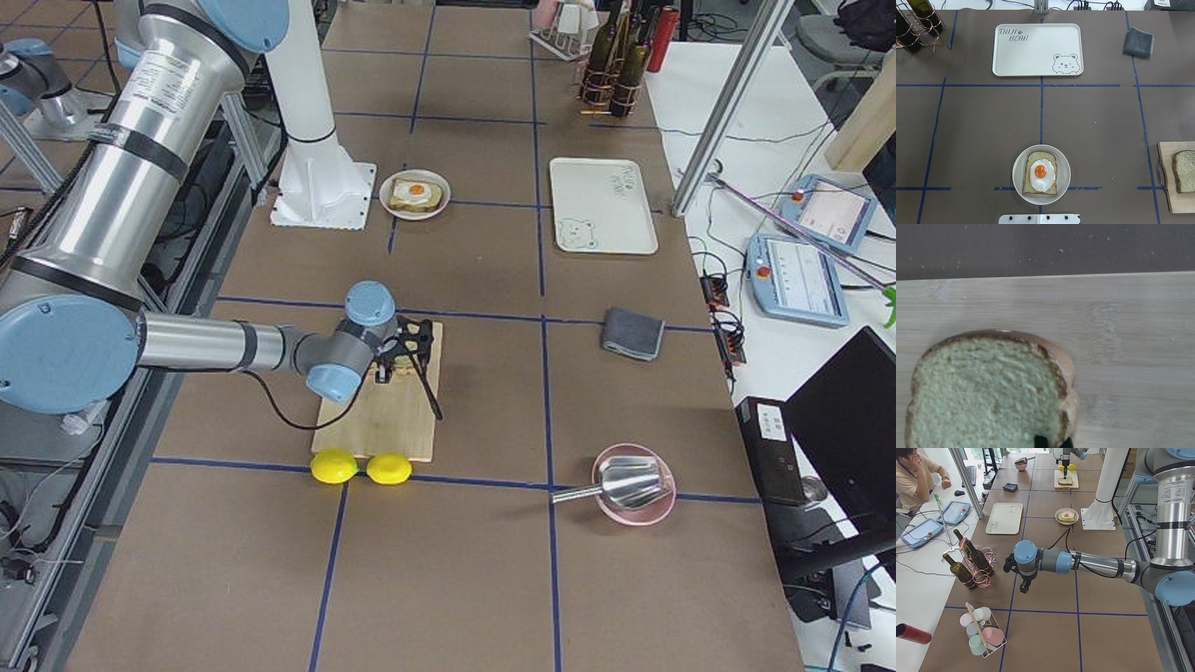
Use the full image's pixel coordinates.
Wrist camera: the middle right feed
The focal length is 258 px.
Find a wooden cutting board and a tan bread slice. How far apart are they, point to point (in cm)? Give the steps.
Wooden cutting board: pixel (1131, 348), depth ≈ 15.3 cm
Tan bread slice: pixel (985, 398), depth ≈ 15.4 cm
Gap across the image ≈ 9.2 cm
Depth gap = 15.4 − 15.3 = 0.1 cm
Distance = √(gap across the image² + depth gap²) = √(9.2² + 0.1²) = 9.2 cm
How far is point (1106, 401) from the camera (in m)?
0.157
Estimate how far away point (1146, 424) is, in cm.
15.2
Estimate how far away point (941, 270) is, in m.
0.198
